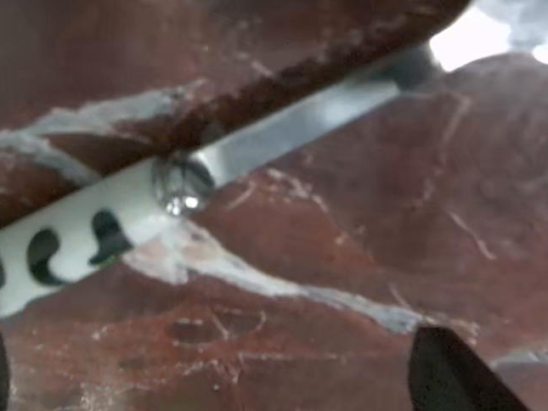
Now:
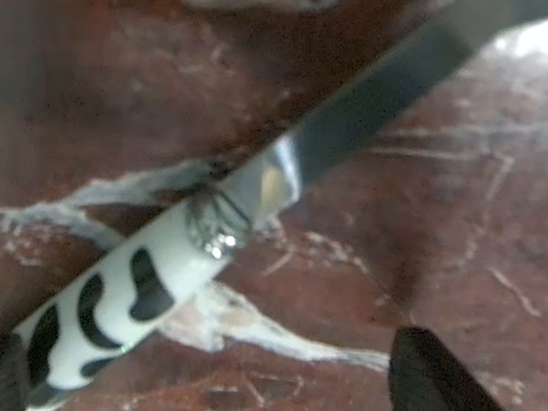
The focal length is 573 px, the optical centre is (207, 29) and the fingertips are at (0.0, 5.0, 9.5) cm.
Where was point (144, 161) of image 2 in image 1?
[105, 91]
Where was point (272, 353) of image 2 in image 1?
[235, 287]
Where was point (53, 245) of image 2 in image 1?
[17, 174]
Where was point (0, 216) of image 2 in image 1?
out of view
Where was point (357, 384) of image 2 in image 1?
[318, 321]
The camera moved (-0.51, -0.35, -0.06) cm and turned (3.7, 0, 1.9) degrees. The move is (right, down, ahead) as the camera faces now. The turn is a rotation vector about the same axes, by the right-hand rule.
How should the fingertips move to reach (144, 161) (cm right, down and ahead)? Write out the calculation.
Same point in image 1: (105, 91)
Lens distortion: small
Without the rotation = (105, 91) rotated by (-3.7, 0, -1.9) degrees = (107, 132)
Shift in x = 107 - 144 = -37 px
Pixels from centre = 107 - 207 = -100 px
Depth = (focal length * move right - pixels from centre * move ahead) / shift = (573 * (-0.51) - (-100) * (-0.06)) / (-37) = (-292.23 - 6) / (-37) = -298.23 / (-37) = 8.1 cm
Right of the camera ~ -0.9 cm
Down from the camera ~ 1.7 cm
Offset = (right, down, depth) - fingertips = (-0.9, 1.7, 8.1) - (0.0, 5.0, 9.5) = (-0.9, -3.3, -1.4) cm
Between the fingers? no
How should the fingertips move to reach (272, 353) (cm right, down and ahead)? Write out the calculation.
Same point in image 1: (235, 287)
Lens distortion: small
Without the rotation = (235, 287) rotated by (-3.7, 0, -1.9) degrees = (245, 332)
Shift in x = 245 - 272 = -27 px
Pixels from centre = 245 - 207 = 38 px
Depth = (focal length * move right - pixels from centre * move ahead) / shift = (573 * (-0.51) - 38 * (-0.06)) / (-27) = (-292.23 - (-2.28)) / (-27) = -289.95 / (-27) = 10.7 cm
Right of the camera ~ 1.2 cm
Down from the camera ~ 5.7 cm
Offset = (right, down, depth) - fingertips = (1.2, 5.7, 10.7) - (0.0, 5.0, 9.5) = (1.2, 0.7, 1.2) cm
Between the fingers? maybe
